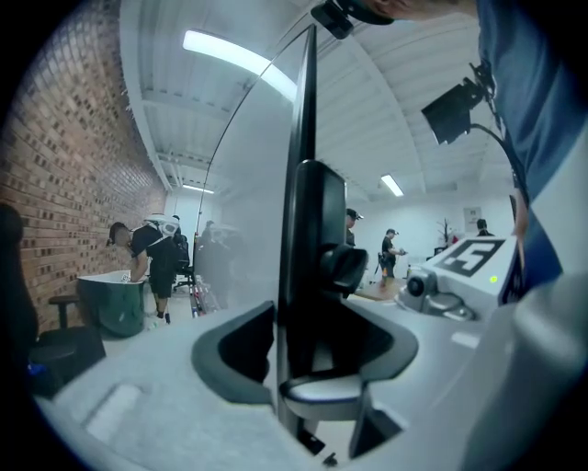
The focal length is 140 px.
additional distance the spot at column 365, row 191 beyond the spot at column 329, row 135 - 5 feet
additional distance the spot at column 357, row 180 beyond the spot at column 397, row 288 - 6 feet
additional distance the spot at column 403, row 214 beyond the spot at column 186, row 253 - 2 feet
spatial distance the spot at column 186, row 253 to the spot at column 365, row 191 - 14 feet
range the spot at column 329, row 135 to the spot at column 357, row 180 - 5 feet
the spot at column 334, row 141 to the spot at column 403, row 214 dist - 8 feet
